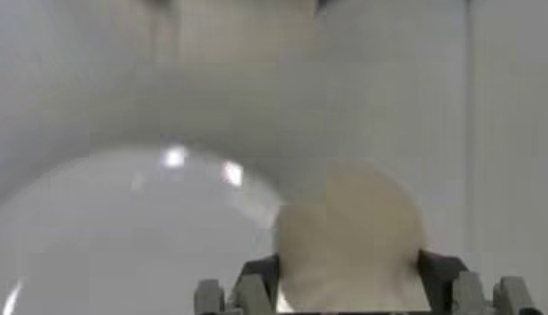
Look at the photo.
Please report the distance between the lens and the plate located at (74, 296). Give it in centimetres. Maybe 41.5 centimetres.
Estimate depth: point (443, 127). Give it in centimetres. It's roughly 54.5 centimetres from the lens.
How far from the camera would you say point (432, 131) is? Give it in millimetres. Close to 541 millimetres.
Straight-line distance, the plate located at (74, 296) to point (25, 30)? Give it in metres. It comes to 0.221 metres.
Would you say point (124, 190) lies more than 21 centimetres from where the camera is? yes
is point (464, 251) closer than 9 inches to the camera no
